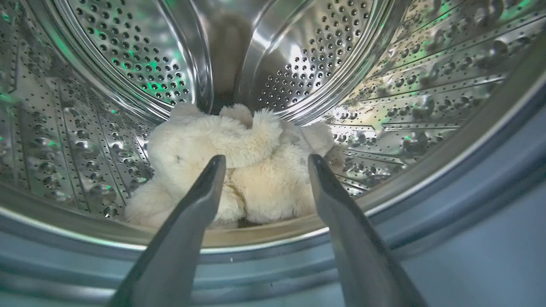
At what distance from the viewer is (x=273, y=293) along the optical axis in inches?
5.10

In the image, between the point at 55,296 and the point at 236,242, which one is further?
the point at 236,242

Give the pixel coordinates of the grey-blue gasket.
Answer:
[447, 205]

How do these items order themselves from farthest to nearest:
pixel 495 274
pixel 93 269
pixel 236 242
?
pixel 236 242 > pixel 93 269 > pixel 495 274

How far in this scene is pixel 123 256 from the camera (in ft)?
0.424

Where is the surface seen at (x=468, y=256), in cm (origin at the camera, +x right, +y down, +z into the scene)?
(9.7, 5.3, 9.8)

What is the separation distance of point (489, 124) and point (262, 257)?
0.533 ft

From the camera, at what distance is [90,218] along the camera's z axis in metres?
0.133

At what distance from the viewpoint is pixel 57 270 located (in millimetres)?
105

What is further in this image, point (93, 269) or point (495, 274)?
point (93, 269)

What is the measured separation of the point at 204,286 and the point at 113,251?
6.2 centimetres

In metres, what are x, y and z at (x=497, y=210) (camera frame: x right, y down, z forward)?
(0.111, 0.030, 0.097)

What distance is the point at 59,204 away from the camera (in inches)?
5.01

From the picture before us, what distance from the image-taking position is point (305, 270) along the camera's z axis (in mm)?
136

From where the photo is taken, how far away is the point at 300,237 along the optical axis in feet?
0.499

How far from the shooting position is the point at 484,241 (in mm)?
96

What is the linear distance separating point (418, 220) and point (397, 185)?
0.027 metres

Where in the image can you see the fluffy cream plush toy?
(230, 164)

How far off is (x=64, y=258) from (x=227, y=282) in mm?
95
